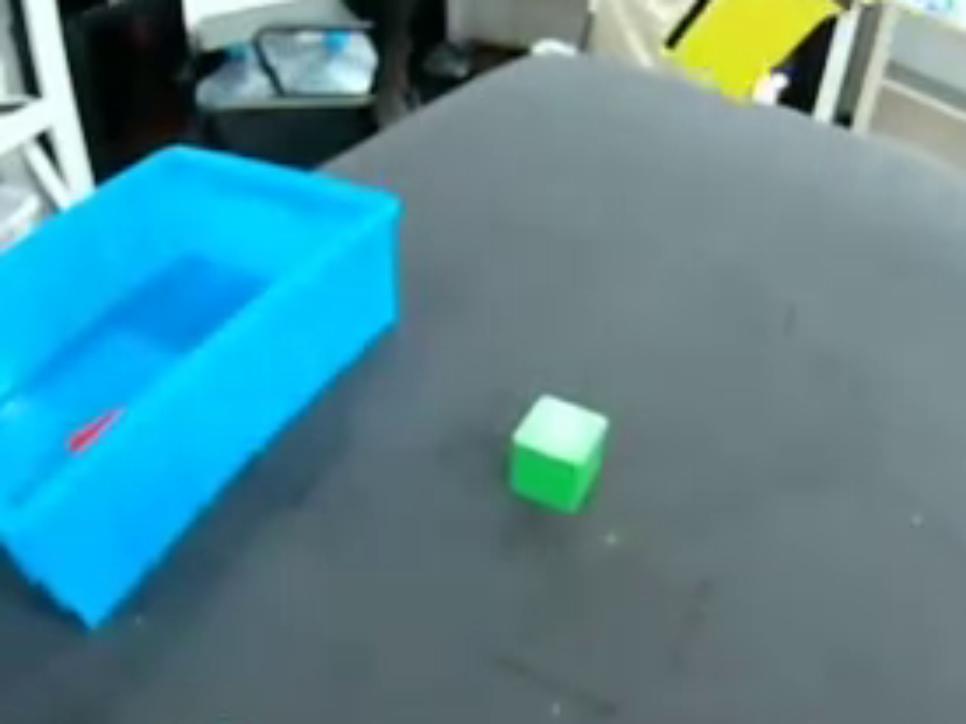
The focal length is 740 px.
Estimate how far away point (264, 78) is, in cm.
158.8
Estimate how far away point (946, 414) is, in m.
0.366
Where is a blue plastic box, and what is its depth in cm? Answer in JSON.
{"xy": [82, 396], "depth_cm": 32.3}
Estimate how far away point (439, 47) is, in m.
2.030
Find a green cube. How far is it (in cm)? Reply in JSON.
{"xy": [565, 438], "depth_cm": 28.8}
